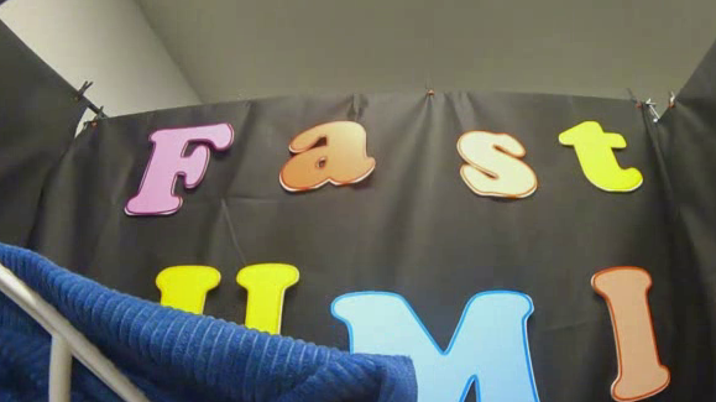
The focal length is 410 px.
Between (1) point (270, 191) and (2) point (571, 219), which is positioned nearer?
(2) point (571, 219)

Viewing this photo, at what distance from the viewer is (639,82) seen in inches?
90.90

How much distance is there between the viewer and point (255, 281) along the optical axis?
737 millimetres

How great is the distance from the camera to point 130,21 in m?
1.918

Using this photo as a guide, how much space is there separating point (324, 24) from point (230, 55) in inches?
27.26

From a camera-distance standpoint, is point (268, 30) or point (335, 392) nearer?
point (335, 392)

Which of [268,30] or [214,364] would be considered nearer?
[214,364]

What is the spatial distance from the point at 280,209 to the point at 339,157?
0.663ft

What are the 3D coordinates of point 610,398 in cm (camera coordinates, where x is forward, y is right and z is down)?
(47.1, 40.8, 35.9)

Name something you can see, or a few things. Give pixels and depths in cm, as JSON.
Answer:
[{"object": "ribbed blue garment", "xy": [226, 365], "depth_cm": 10.9}]

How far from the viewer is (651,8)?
1641mm

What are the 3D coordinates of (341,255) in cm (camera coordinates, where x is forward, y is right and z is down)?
(74.3, -3.1, 11.6)

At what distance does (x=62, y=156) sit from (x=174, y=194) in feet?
1.800

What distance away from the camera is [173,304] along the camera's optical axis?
0.724 metres

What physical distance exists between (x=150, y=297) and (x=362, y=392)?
78.6cm

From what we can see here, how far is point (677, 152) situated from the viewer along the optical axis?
2.479 feet

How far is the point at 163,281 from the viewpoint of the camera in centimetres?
76.6

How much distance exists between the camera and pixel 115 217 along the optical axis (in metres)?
0.887
